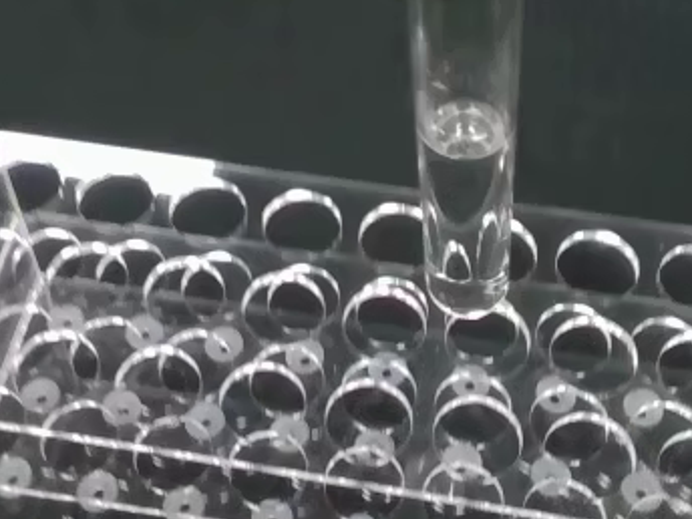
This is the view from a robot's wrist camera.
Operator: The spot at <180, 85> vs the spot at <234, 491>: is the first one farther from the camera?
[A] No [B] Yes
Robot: B
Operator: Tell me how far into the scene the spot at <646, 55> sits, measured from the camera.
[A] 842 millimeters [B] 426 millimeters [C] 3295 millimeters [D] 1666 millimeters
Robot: B
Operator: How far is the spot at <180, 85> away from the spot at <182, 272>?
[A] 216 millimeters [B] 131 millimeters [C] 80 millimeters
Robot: C
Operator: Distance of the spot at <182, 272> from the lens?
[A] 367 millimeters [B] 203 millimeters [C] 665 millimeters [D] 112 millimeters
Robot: A
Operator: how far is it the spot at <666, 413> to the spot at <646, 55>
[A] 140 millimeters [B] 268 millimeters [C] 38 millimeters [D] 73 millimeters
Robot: A
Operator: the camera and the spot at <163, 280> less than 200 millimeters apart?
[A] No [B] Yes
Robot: A
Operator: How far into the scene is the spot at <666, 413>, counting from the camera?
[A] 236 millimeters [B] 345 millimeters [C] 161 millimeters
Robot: B
